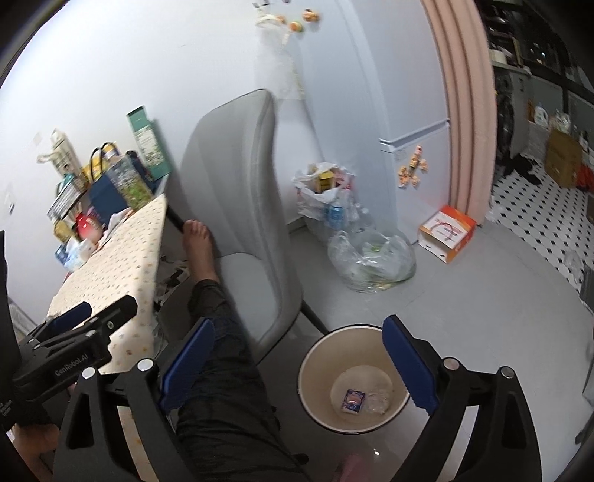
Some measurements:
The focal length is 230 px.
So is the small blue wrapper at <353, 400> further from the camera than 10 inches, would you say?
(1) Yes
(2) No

1

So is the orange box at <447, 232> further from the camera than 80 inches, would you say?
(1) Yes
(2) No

2

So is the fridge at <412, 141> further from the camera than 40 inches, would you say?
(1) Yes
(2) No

2

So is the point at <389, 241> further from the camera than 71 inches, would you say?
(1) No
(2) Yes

1

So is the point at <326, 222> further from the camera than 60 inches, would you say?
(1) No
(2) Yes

1

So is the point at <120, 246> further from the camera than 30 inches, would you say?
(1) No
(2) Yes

1

